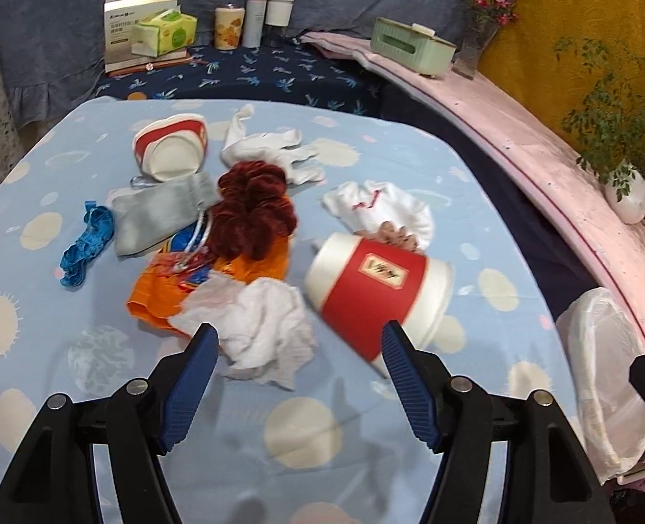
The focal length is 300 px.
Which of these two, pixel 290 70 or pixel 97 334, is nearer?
pixel 97 334

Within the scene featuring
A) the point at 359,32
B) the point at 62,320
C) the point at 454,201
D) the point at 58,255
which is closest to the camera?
the point at 62,320

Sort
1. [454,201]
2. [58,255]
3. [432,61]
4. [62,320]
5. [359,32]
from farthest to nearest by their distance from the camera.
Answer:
[359,32]
[432,61]
[454,201]
[58,255]
[62,320]

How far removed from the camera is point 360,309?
0.182m

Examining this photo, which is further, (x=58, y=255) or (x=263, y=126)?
(x=263, y=126)

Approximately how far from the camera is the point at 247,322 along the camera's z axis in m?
0.159

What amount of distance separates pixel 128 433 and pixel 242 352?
10.6 cm

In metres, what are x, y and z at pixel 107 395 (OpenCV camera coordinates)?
(-0.129, 0.085, 0.138)

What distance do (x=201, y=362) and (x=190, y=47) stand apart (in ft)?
3.118

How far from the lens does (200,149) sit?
9.82 inches

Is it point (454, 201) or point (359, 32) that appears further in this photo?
point (359, 32)

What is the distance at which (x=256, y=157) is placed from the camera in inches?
10.27

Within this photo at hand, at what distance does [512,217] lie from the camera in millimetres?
586

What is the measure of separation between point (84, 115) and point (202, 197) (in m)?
0.360

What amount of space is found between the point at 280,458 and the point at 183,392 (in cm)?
10.4

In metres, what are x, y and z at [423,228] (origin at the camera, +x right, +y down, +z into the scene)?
(0.086, -0.027, 0.247)

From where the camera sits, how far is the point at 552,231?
0.481 meters

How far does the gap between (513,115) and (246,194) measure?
35.15 inches

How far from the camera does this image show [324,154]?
341mm

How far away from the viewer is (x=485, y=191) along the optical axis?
0.633m

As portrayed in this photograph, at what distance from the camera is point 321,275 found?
187 mm

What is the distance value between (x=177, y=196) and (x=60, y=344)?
152 millimetres

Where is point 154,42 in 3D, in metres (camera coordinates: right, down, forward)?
(-0.363, -0.482, 0.457)
